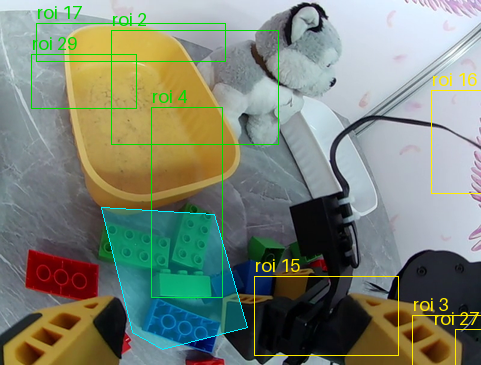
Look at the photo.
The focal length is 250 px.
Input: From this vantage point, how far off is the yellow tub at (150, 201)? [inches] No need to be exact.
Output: ~7 inches
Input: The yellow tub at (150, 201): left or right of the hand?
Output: left
